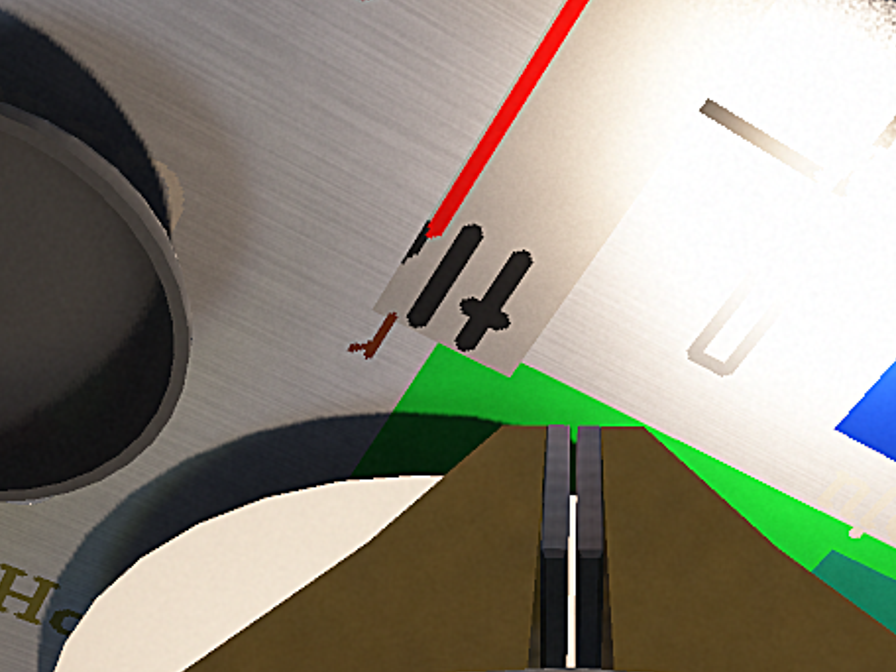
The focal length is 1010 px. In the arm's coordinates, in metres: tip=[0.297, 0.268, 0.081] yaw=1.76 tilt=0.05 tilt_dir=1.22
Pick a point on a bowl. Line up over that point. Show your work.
Bowl: pixel (52, 309)
Where the gripper would land: (554, 81)
Offset right in the picture ≈ -0.115 m
Offset up in the picture ≈ -0.052 m
Picture right, in the arm's axes = (cos(yaw), sin(yaw)) = (cos(1.76), sin(1.76)) = (-0.188, 0.982)
Picture up, in the arm's axes = (-sin(yaw), cos(yaw)) = (-0.982, -0.188)
Move = offset right * picture right + offset up * picture up = -0.115 * (-0.188, 0.982) + (-0.052) * (-0.982, -0.188) = (0.073, -0.103) m
Goal = tip + move = (0.297, 0.268) + (0.073, -0.103) = (0.370, 0.165) m
Length of the move = sqrt(0.073^2 + (-0.103)^2) = 0.126 m
Lined up to begin with (within 0.02 m)? 0.126 >= 0.02, so no
